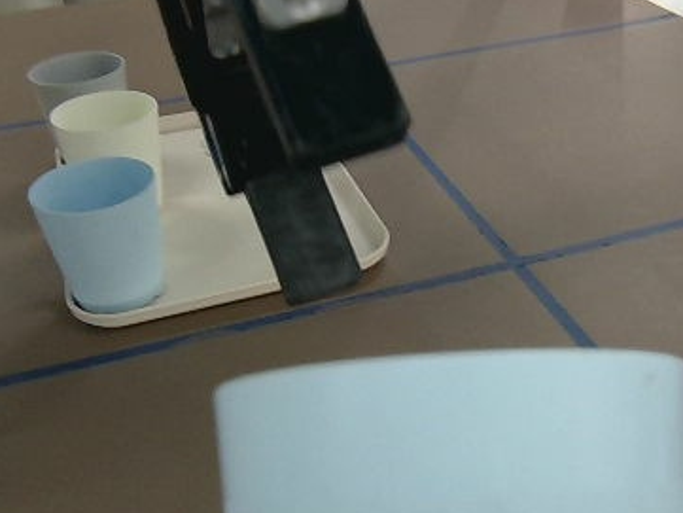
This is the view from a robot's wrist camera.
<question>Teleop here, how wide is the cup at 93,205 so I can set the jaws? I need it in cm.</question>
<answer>6.7 centimeters</answer>
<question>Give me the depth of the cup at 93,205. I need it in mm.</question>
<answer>It's about 572 millimeters away.</answer>
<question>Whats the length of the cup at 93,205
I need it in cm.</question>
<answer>I'd put the cup at 93,205 at 10.0 centimeters.</answer>
